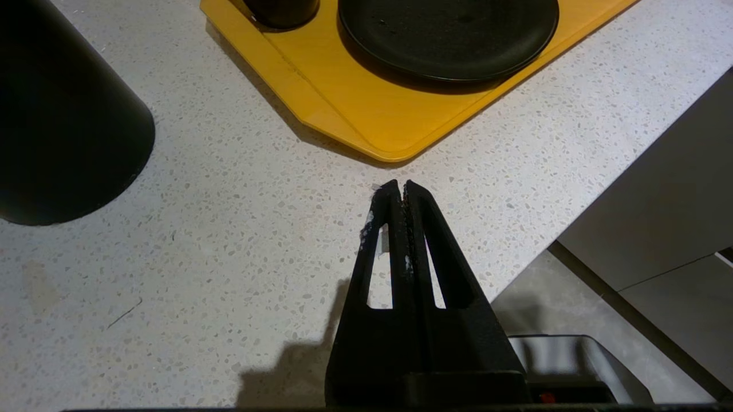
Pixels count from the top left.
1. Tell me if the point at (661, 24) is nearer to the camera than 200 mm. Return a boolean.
False
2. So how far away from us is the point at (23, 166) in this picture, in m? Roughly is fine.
0.23 m.
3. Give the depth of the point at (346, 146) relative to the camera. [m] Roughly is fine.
0.30 m.
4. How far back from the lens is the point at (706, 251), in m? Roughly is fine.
0.70 m.
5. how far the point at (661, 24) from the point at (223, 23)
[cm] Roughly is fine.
41 cm.
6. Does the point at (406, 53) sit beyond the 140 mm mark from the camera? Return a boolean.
True
